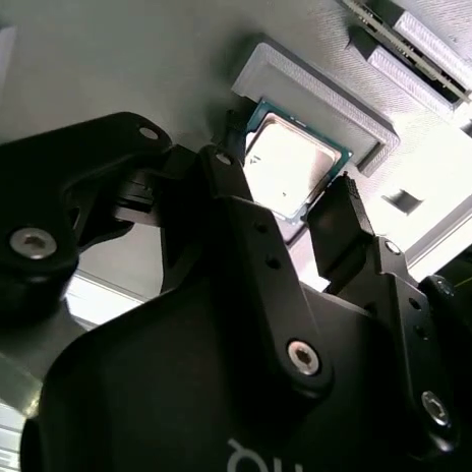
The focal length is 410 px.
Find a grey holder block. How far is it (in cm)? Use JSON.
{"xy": [275, 75], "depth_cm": 12.7}
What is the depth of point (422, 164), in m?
0.163
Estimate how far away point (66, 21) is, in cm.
12.7
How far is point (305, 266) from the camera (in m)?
0.188
